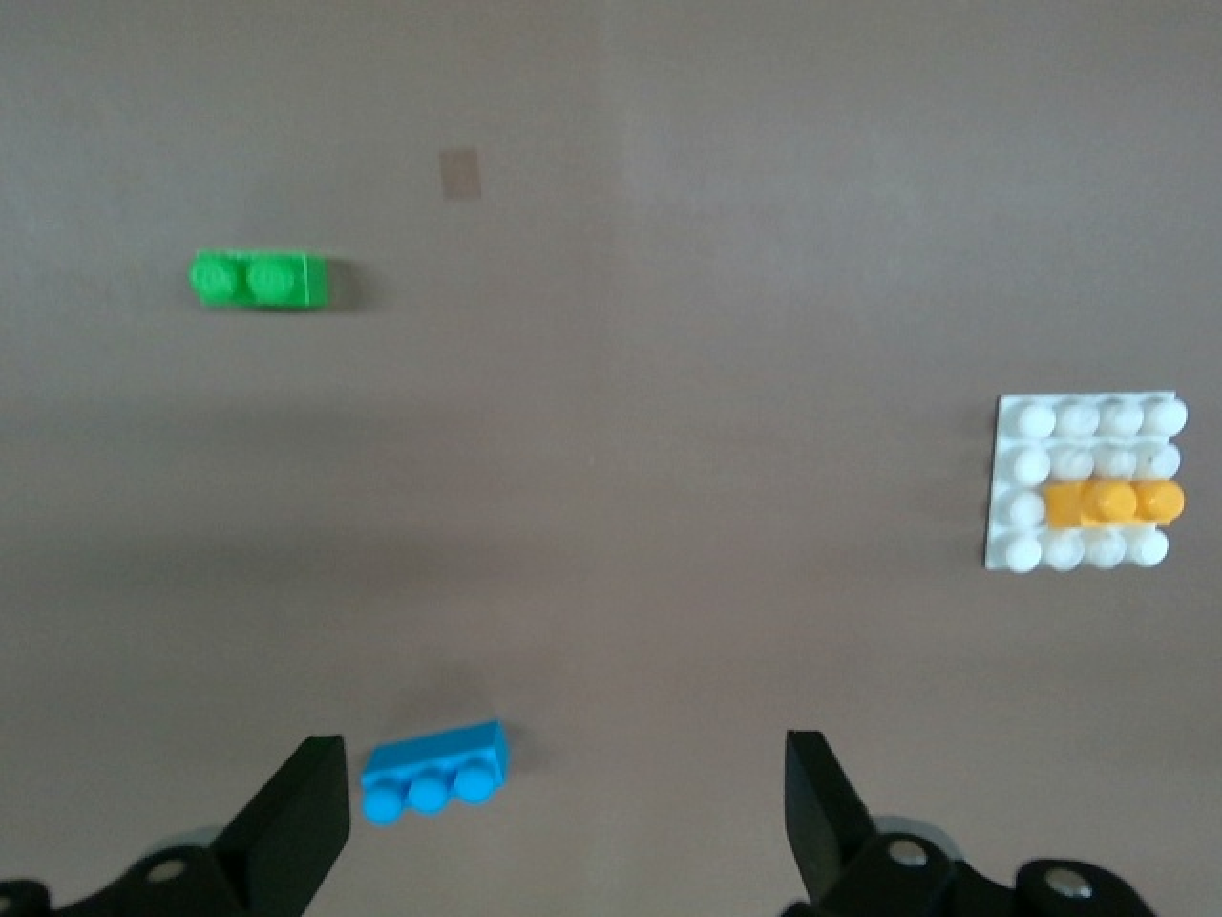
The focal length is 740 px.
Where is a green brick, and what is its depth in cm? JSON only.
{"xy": [262, 281], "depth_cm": 41.7}
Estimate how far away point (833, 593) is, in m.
0.54
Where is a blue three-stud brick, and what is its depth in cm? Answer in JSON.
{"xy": [434, 770], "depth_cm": 50.9}
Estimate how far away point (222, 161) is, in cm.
45.0
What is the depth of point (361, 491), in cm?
50.1
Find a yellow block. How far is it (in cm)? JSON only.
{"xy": [1116, 503], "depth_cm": 46.9}
